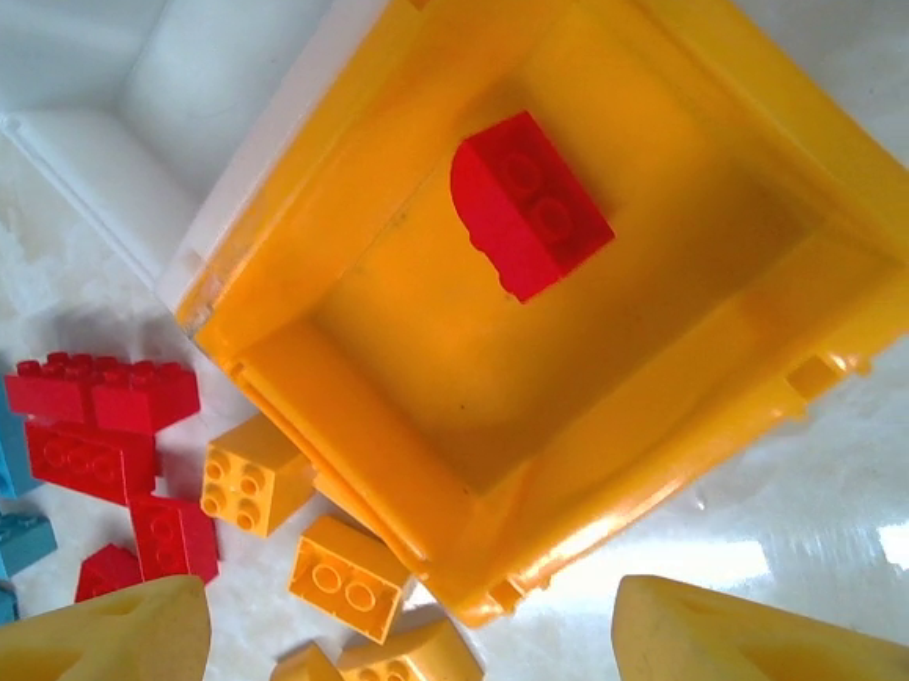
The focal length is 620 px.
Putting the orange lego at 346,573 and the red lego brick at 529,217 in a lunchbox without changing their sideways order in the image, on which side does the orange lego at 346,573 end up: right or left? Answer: Left.
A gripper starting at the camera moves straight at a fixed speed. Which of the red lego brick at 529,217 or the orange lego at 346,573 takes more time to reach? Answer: The orange lego.
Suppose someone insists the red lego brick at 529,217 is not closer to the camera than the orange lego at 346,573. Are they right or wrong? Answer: Wrong.
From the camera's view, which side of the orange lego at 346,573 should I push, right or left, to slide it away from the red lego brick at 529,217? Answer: Right.
